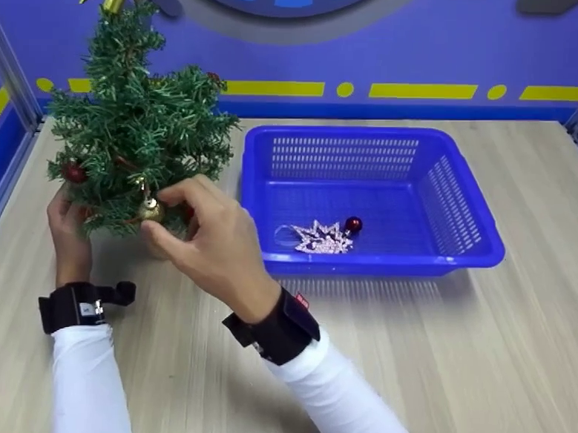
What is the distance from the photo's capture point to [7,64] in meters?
0.696

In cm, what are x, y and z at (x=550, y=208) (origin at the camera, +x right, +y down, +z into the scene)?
(45.9, -1.5, 76.5)

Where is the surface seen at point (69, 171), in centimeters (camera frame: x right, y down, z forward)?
(-24.5, -5.0, 41.1)

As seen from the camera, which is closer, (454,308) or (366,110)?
(454,308)

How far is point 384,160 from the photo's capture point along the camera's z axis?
2.392ft

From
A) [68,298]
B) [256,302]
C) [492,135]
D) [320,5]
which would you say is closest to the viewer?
[256,302]

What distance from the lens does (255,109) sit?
840 mm

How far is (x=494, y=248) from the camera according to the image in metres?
0.564

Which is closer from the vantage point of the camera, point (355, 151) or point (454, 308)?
point (454, 308)

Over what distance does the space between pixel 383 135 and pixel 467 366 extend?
375 mm

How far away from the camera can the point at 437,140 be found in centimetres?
69.9

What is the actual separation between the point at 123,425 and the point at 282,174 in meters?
0.460

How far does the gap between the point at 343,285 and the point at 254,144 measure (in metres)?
0.269

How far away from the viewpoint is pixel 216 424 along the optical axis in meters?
0.488

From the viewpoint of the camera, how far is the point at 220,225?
362mm

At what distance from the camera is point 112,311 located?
551 mm

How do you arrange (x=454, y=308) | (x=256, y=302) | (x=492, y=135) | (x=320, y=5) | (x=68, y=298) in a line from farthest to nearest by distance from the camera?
(x=492, y=135) > (x=320, y=5) > (x=454, y=308) > (x=68, y=298) > (x=256, y=302)

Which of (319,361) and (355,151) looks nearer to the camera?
(319,361)

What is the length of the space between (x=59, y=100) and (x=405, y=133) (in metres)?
0.543

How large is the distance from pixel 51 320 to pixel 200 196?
0.272m

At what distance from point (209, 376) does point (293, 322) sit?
212mm

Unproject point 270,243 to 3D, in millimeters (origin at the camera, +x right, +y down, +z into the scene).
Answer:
(-31, 44, 645)

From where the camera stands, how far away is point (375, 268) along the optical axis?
64.0 cm
